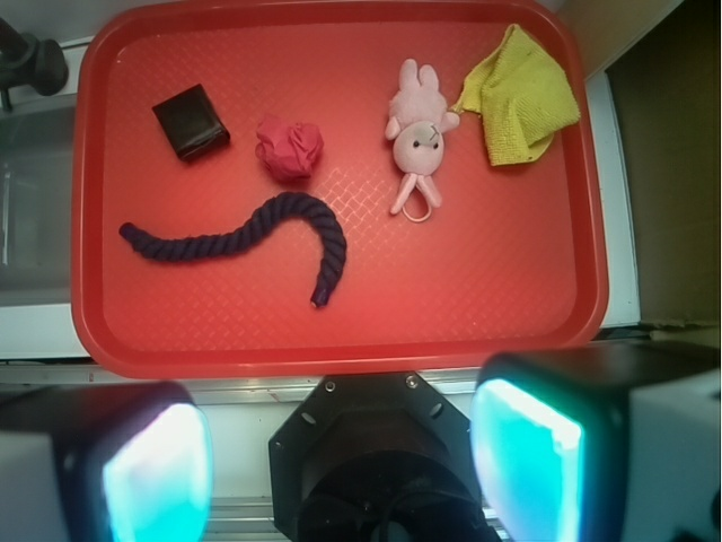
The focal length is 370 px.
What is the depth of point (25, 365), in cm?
30.1
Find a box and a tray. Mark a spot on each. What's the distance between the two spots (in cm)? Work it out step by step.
Box: at (191, 122), depth ≈ 27.3 cm
Tray: at (474, 282), depth ≈ 29.1 cm
Offset across the image ≈ 24.8 cm
Depth offset = 29.1 - 27.3 = 1.8 cm
Straight-line distance = sqrt(offset across the image^2 + depth offset^2) = sqrt(24.8^2 + 1.8^2) = 24.9 cm
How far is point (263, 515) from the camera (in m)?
0.28
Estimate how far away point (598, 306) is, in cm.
28.2
